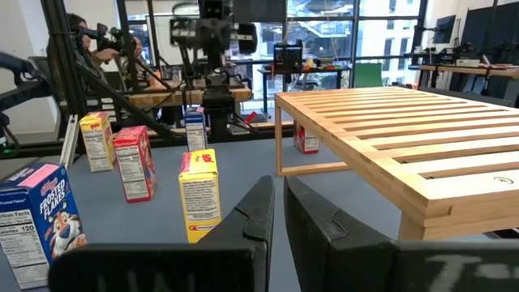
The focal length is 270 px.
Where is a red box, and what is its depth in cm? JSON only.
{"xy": [130, 139], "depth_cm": 43.5}
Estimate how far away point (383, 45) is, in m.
4.28
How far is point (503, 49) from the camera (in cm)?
340.6
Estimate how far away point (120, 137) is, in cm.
43.4
